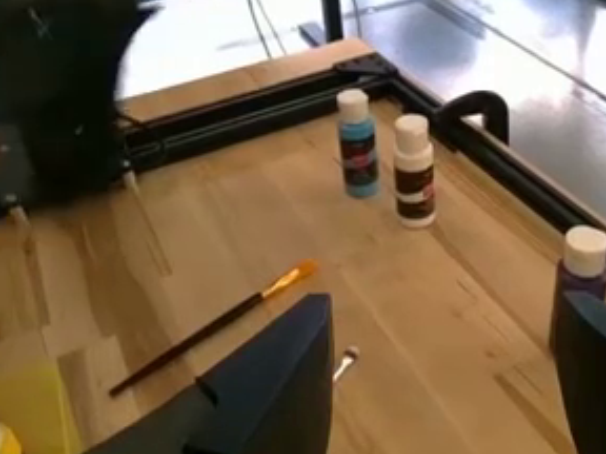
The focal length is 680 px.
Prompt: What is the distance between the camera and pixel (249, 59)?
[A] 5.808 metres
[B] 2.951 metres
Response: [B] 2.951 metres

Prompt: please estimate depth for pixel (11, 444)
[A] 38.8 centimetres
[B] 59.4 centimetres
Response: [A] 38.8 centimetres

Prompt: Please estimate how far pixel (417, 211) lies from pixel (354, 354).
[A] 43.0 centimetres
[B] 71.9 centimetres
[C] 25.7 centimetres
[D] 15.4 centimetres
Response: [D] 15.4 centimetres

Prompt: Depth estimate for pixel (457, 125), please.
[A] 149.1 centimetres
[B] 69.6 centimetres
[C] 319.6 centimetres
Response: [B] 69.6 centimetres

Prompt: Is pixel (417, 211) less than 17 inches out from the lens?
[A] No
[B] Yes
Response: [A] No

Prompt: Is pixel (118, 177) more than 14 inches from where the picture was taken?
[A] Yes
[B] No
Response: [A] Yes

